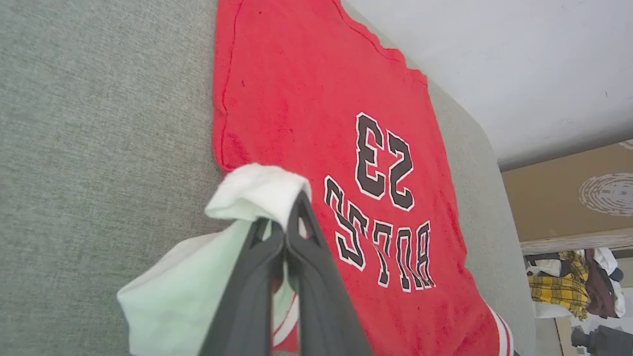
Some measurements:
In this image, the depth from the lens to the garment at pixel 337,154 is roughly 25 cm.
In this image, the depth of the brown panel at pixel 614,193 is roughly 89 cm.
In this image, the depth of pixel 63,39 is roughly 14 cm.
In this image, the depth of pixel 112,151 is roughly 14 cm.
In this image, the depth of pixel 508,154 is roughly 112 cm.
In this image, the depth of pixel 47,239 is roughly 12 cm.
